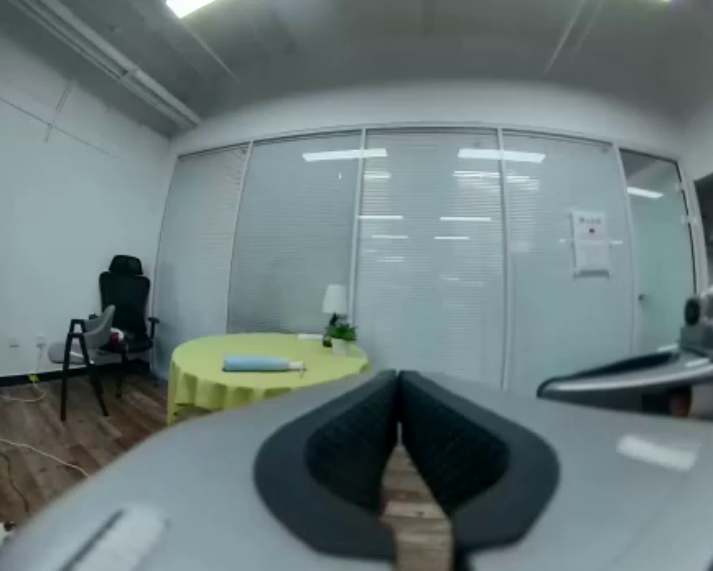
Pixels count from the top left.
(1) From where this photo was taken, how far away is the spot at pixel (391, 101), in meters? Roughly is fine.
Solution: 1.71 m
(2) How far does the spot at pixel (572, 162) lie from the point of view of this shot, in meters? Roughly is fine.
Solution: 1.35 m
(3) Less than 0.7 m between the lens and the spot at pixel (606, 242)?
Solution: No
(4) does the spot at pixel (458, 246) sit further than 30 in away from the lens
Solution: Yes
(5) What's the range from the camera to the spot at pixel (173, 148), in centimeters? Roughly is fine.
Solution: 231 cm
